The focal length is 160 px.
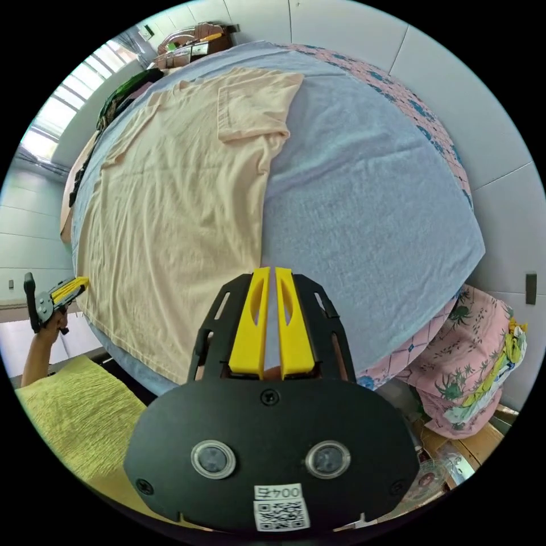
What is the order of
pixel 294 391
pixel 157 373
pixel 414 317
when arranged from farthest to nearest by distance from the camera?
1. pixel 157 373
2. pixel 414 317
3. pixel 294 391

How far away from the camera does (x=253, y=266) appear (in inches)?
8.01

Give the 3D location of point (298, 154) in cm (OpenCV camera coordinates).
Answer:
(3.5, -18.4, 19.8)

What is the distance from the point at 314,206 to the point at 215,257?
15.2 centimetres

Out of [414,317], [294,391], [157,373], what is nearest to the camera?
[294,391]

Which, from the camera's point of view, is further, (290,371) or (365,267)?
(365,267)

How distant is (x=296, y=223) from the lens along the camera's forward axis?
0.202 meters

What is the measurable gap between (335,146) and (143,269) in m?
0.381

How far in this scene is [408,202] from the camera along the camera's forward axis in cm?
18.7

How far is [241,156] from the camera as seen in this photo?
0.661 feet

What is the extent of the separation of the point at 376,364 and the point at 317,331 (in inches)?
8.58

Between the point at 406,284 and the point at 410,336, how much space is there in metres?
0.088

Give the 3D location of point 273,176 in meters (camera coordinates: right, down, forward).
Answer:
(-0.002, -0.142, 0.200)

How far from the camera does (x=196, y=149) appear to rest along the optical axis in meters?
0.211

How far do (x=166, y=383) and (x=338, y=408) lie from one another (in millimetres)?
343

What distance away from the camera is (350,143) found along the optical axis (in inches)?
7.54

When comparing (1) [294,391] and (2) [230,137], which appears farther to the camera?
(2) [230,137]

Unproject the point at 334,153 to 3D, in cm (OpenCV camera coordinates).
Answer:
(9.3, -19.0, 19.4)

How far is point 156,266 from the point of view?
0.217 metres

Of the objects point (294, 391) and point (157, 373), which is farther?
point (157, 373)

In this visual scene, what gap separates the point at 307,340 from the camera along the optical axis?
2.72 inches

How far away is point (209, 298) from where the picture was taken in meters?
0.209

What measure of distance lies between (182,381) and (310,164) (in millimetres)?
413
